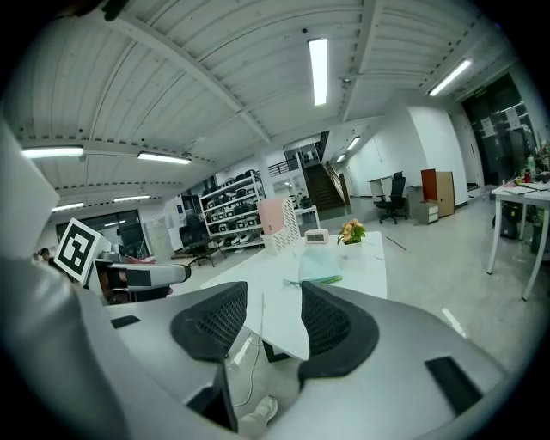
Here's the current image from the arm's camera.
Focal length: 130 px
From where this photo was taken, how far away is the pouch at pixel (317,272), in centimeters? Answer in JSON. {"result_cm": 41.0}
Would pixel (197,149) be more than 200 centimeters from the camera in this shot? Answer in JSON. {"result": true}
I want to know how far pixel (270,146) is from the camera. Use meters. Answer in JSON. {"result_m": 3.374}
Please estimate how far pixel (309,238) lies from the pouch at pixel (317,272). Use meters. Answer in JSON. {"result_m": 0.349}
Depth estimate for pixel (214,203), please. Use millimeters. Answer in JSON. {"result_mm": 3703}
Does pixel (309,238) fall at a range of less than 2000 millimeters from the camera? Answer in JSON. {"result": true}
